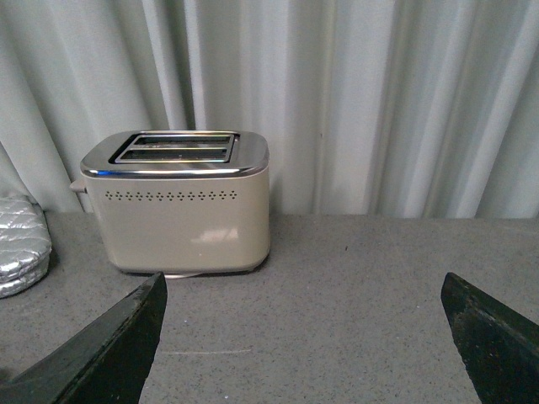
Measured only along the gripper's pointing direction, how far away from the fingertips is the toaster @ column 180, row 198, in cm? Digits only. 30.2
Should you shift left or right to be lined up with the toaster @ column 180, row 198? left
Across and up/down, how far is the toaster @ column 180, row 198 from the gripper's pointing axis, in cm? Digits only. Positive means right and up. [-12.4, -13.7]
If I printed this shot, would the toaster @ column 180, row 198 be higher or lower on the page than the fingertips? higher
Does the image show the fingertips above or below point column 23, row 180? below
